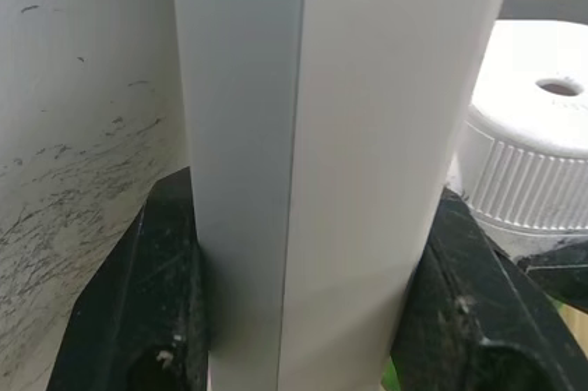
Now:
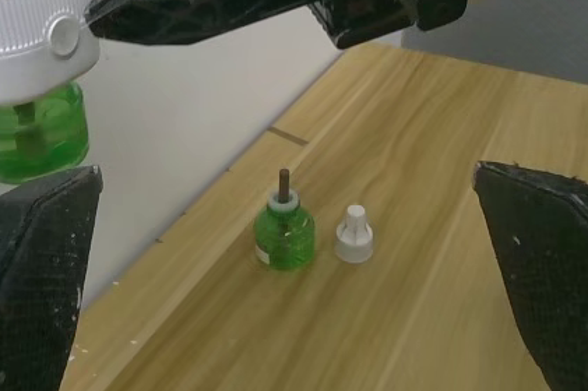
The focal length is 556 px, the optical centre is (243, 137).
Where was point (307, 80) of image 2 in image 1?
hidden
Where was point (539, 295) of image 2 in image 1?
on the gripper
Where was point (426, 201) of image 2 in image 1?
hidden
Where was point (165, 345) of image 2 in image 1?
out of view
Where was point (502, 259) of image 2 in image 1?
on the gripper
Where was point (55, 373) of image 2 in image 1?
on the gripper
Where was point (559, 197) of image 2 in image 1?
on the gripper
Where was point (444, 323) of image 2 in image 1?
out of view
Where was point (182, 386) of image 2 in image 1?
out of view
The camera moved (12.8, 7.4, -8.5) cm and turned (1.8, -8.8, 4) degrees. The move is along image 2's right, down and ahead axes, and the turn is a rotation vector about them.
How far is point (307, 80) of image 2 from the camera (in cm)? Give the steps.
Same point in image 1: hidden, so can't triangulate
Depth by eye ~ 62.7 cm
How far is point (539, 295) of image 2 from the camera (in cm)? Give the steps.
Same point in image 1: it moves with the camera, so can't triangulate
Depth by eye ~ 8.2 cm
